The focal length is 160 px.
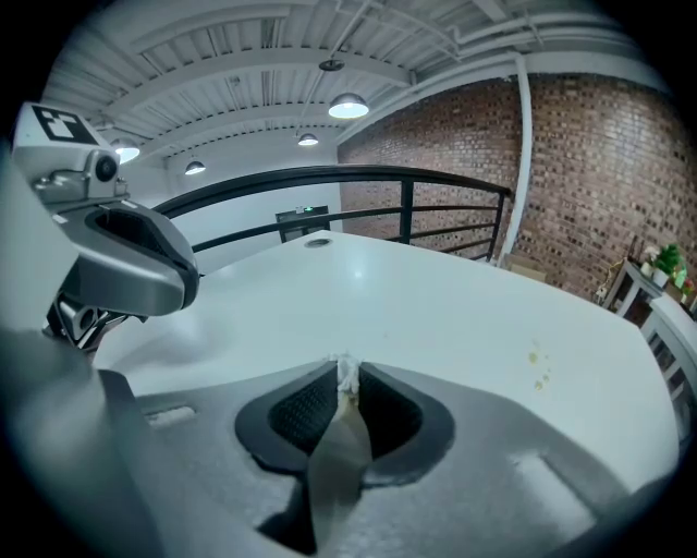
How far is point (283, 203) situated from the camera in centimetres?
475.3

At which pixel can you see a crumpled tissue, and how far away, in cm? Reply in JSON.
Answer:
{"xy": [346, 375], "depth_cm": 10.5}

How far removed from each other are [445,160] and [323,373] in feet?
9.29

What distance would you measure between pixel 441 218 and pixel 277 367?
282.5 cm

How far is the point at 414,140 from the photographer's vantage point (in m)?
2.14

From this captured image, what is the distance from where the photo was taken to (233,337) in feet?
0.48

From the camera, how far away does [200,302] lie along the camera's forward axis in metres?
0.20

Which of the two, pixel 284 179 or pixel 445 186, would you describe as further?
pixel 445 186

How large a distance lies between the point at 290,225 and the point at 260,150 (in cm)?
509.4

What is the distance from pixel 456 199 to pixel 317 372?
266.2cm

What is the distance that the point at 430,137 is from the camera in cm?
187.2

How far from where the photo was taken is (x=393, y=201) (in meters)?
3.15

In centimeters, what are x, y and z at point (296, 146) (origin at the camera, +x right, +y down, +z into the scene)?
(-160.4, -402.1, 398.6)

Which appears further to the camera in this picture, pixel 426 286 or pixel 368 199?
pixel 368 199

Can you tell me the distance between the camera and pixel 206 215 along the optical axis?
12.249ft

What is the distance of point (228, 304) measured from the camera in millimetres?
195

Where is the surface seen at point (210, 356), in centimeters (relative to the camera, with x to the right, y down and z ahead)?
(-13.5, 7.3, 12.3)

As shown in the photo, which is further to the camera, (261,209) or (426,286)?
(261,209)
